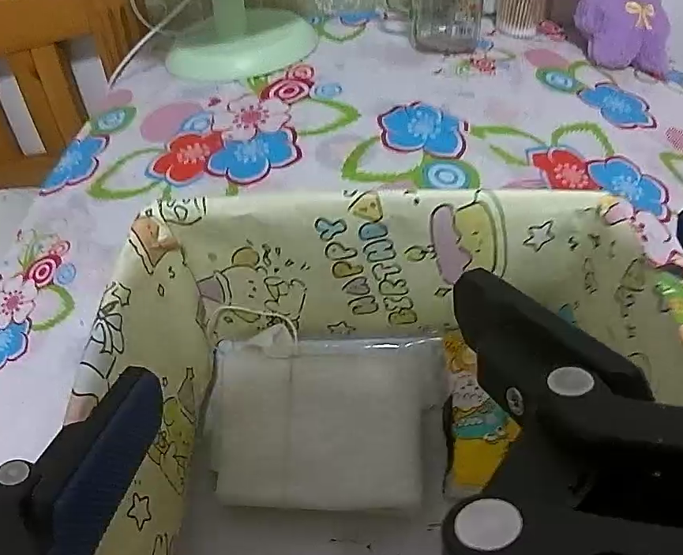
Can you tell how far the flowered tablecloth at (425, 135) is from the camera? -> 37.6 centimeters
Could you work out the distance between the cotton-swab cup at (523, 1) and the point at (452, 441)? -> 51.6 centimeters
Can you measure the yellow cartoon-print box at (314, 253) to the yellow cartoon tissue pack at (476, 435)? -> 9.8 centimeters
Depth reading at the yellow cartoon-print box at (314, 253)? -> 19.4 centimeters
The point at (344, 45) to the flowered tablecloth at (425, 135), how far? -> 19.9 centimeters
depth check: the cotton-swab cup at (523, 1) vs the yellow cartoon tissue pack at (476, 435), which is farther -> the cotton-swab cup
